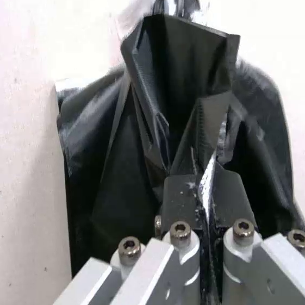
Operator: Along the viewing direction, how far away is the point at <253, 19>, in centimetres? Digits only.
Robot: 37.5
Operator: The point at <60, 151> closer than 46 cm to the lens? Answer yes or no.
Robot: Yes.
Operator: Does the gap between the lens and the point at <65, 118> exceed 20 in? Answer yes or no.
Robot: No.
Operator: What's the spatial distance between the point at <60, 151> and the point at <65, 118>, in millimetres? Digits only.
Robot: 57
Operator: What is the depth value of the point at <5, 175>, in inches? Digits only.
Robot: 12.1
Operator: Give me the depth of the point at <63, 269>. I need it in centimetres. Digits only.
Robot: 35.7
